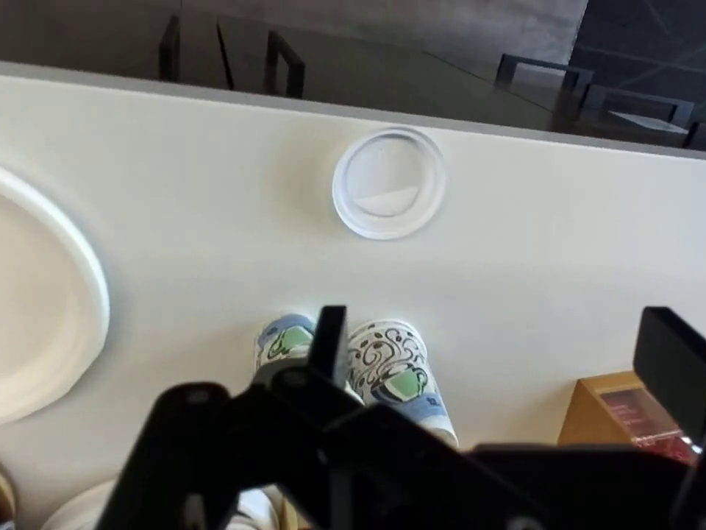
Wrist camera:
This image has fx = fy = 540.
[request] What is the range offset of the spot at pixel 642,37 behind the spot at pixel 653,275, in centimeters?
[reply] roughly 77.4 cm
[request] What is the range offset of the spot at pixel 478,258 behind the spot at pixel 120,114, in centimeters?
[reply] roughly 12.5 cm
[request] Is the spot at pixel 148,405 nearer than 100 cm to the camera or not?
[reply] yes
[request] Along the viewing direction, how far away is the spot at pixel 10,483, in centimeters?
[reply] roughly 48.8 cm
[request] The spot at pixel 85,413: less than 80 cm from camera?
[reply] yes
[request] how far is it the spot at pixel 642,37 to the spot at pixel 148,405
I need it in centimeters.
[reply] roughly 142.9 cm
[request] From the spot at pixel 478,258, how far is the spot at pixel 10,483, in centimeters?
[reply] roughly 45.5 cm
